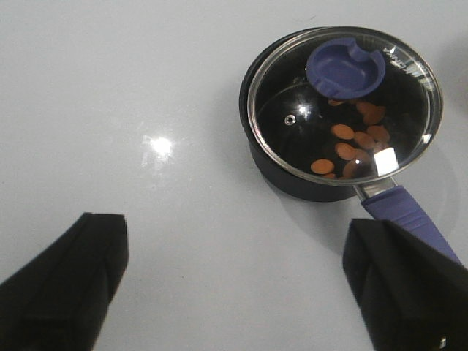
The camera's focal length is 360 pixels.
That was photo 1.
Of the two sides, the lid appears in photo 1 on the right.
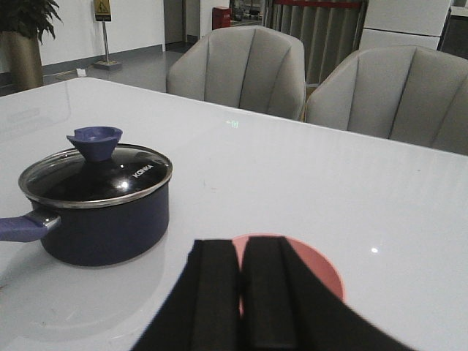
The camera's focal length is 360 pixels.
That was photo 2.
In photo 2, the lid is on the left.
